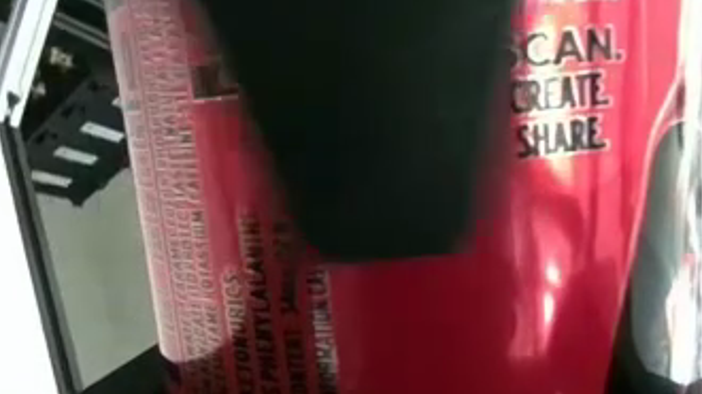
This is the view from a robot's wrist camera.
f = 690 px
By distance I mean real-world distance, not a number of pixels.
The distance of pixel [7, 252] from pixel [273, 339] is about 41 centimetres.
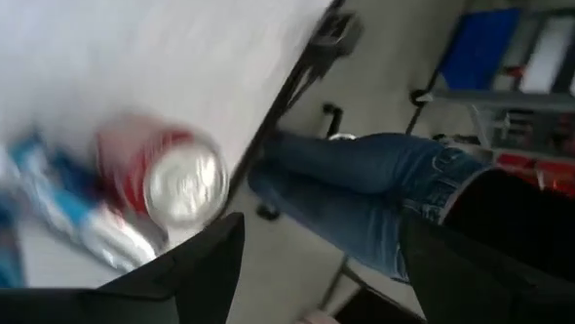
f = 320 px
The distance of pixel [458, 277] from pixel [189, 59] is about 29 centimetres.
